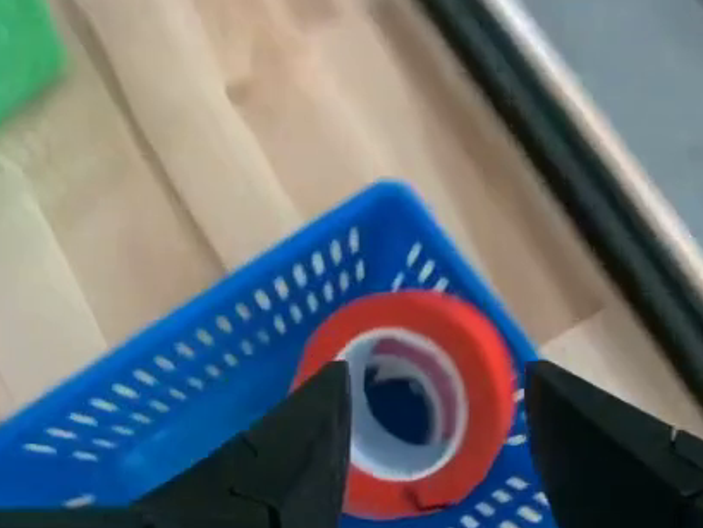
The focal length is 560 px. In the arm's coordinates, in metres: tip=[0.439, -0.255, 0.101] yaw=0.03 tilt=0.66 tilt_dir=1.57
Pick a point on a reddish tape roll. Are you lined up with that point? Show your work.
Reddish tape roll: pixel (444, 331)
Where the gripper would land if lowered vertically: (417, 431)
Error right in the image ≈ 0.004 m
Error up in the image ≈ 0.022 m
Image right, in the arm's axes = (cos(yaw), sin(yaw)) = (cos(0.03), sin(0.03)) = (1.000, 0.030)
Image up, in the arm's axes = (-sin(yaw), cos(yaw)) = (-0.030, 1.000)
Move = error right * image right + error up * image up = 0.004 * (1.000, 0.030) + 0.022 * (-0.030, 1.000) = (0.003, 0.022) m
New position = tip + move = (0.439, -0.255) + (0.003, 0.022) = (0.442, -0.233) m
Length of the move = sqrt(0.003^2 + 0.022^2) = 0.022 m
Lined up (within 0.02 m)? 0.022 >= 0.02, so no
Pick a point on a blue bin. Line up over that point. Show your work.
Blue bin: pixel (146, 411)
Where the gripper would land if lowered vertically: (417, 431)
Error right in the image ≈ -0.093 m
Error up in the image ≈ 0.004 m
Image right, in the arm's axes = (cos(yaw), sin(yaw)) = (cos(0.03), sin(0.03)) = (1.000, 0.030)
Image up, in the arm's axes = (-sin(yaw), cos(yaw)) = (-0.030, 1.000)
Move = error right * image right + error up * image up = -0.093 * (1.000, 0.030) + 0.004 * (-0.030, 1.000) = (-0.093, 0.001) m
New position = tip + move = (0.439, -0.255) + (-0.093, 0.001) = (0.346, -0.254) m
Length of the move = sqrt((-0.093)^2 + 0.001^2) = 0.093 m
Already lined up (within 0.02 m)? 0.093 >= 0.02, so no
